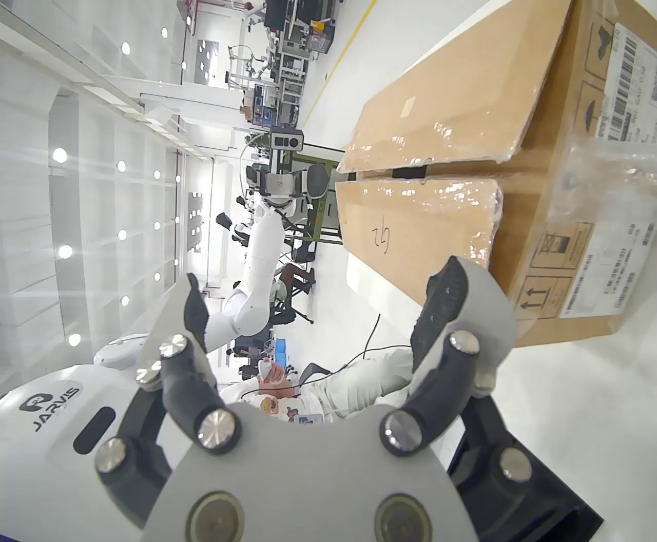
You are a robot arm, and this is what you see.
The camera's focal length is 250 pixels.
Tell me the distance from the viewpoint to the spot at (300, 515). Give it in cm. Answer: 4.3
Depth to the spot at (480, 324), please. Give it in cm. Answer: 7.6
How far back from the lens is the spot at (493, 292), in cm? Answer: 8.0
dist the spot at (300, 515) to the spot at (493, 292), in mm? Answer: 81
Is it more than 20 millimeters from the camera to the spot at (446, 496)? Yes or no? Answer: yes
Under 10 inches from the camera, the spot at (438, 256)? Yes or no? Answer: yes
